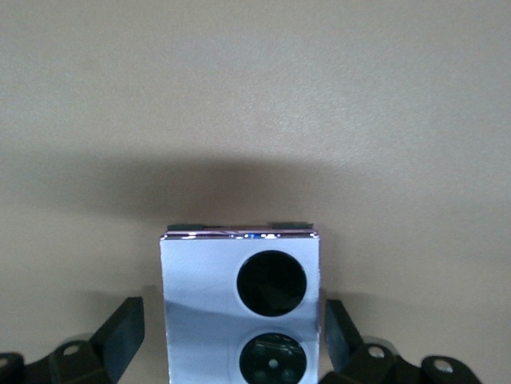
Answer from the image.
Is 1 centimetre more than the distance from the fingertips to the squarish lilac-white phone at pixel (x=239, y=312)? Nope
